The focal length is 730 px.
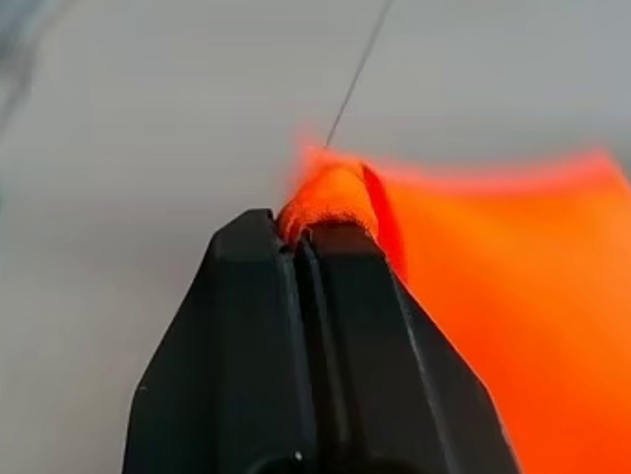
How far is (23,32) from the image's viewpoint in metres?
0.398

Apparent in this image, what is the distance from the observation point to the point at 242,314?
0.068m

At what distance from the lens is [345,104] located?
13.87 inches

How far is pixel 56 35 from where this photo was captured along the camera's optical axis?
0.397 m

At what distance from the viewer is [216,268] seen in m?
0.074

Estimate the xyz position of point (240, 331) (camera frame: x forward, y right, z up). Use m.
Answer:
(0.066, -0.007, -0.008)

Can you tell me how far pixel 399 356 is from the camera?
0.067 meters

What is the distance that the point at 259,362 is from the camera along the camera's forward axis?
0.063 m

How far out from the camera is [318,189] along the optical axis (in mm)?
108

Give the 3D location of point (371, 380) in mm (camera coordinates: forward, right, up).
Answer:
(64, 5, -12)

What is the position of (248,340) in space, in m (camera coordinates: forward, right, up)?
(0.065, -0.006, -0.009)

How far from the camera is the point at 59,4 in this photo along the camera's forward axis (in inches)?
16.28
